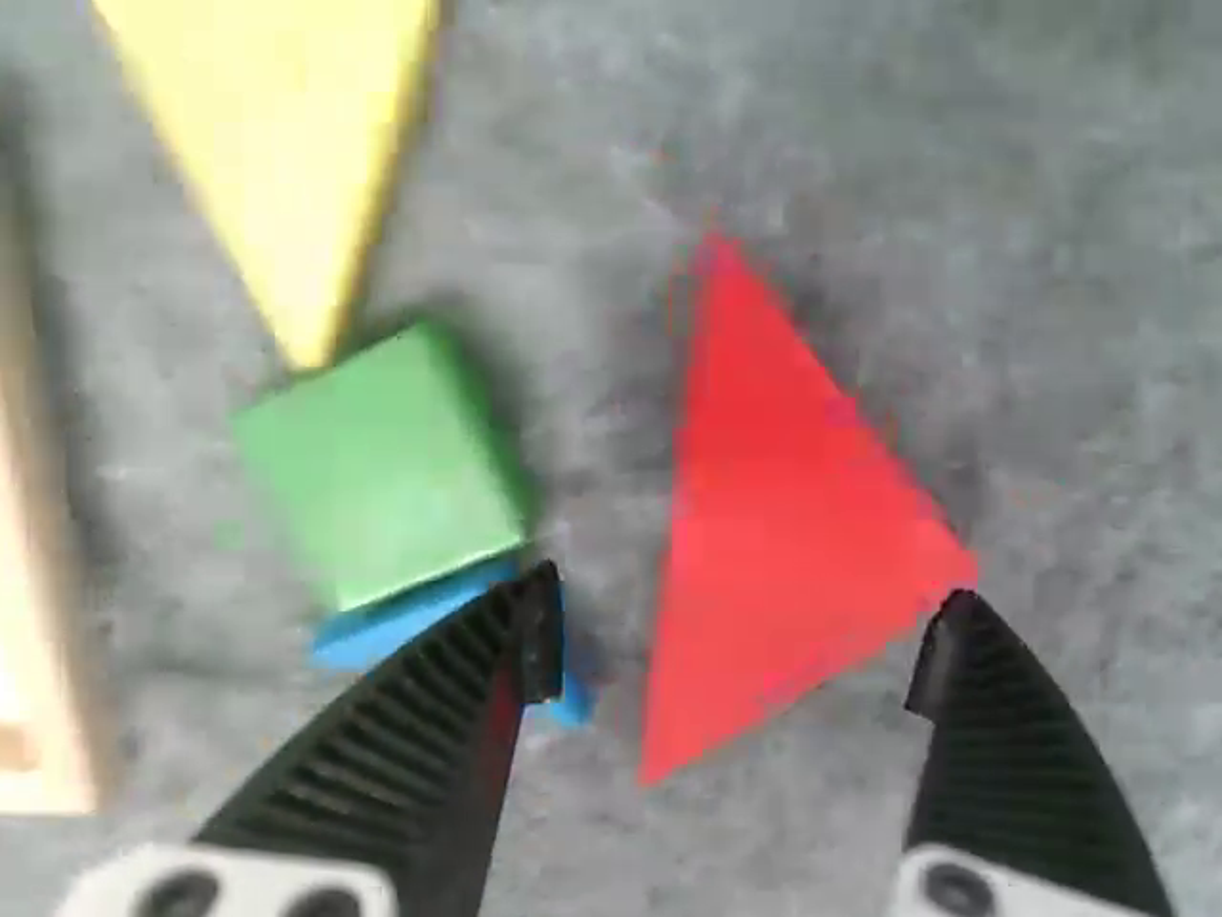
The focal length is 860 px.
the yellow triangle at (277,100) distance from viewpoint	11 cm.
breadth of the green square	4 cm.
